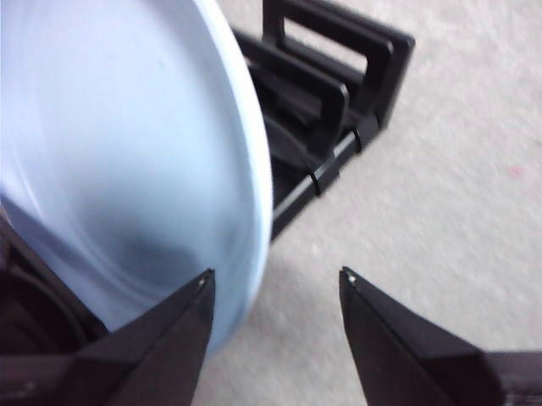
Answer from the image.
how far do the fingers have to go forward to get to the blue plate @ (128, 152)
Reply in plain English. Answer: The remaining forward travel before the fingers are even with the blue plate @ (128, 152) is 5.7 cm.
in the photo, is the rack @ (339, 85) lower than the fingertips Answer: No.
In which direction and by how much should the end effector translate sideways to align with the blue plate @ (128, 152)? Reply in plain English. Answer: Compared with the fingertips, the blue plate @ (128, 152) sits off to the side by 6.7 cm to the left.
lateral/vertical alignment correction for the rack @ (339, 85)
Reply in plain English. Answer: The in-plane displacement between the gripper axis and the rack @ (339, 85) amounts to 3.6 cm to the right and 5.8 cm up.
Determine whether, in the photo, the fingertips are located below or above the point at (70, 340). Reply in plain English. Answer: In the photo, the fingertips are above the point at (70, 340).
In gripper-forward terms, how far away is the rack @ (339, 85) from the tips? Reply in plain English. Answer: The along-axis distance from the fingertips to the rack @ (339, 85) works out to 11.8 cm.
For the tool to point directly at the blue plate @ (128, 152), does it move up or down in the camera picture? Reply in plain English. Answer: In the camera picture, the jaws need to travel toward the blue plate @ (128, 152) by going up.
